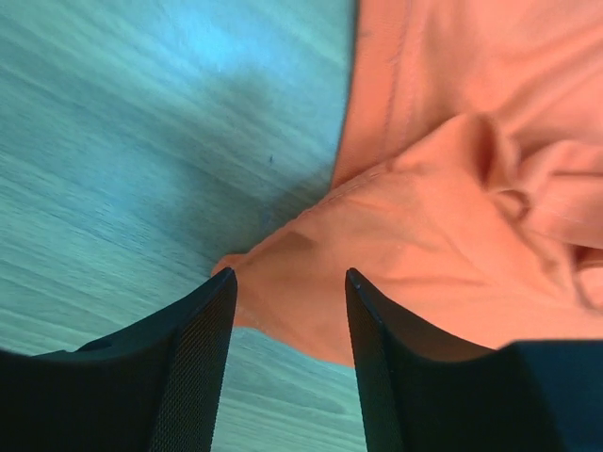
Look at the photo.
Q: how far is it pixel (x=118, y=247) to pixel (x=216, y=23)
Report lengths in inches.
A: About 4.0 in
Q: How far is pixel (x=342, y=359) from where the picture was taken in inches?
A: About 7.9 in
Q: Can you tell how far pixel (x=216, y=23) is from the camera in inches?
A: About 5.5 in
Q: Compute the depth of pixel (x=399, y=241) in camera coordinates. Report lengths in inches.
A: About 6.9 in
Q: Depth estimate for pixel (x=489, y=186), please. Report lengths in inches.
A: About 6.8 in
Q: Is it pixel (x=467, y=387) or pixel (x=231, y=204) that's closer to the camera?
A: Pixel (x=467, y=387)
